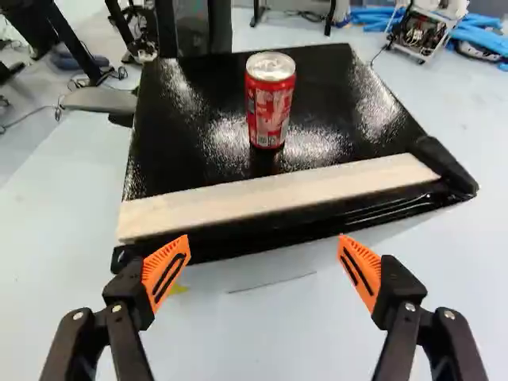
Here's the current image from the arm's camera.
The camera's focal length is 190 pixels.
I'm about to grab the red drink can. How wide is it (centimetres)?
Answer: About 5.5 cm
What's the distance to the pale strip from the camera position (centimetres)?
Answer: About 24.6 cm
